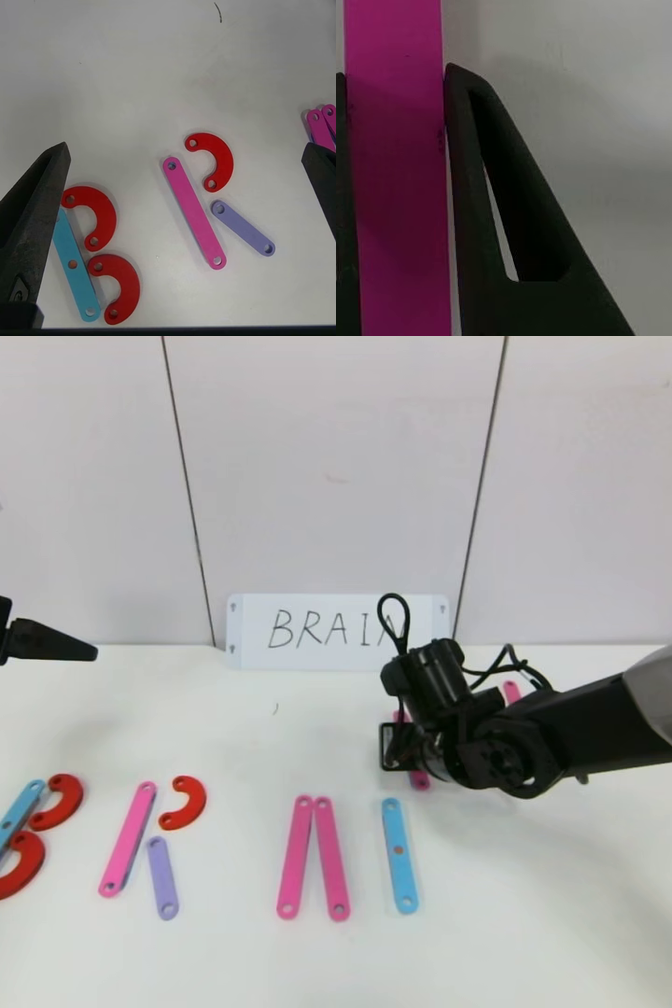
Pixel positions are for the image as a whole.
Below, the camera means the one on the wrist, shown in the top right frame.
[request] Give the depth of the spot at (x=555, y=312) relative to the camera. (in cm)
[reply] 8.4 cm
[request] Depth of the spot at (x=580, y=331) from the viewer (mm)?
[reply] 82 mm
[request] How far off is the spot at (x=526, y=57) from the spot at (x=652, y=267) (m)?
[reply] 0.050 m
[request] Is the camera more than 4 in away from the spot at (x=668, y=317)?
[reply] Yes
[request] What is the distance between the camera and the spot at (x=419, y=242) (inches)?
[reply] 4.8 in
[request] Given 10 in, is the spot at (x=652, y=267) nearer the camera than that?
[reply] Yes
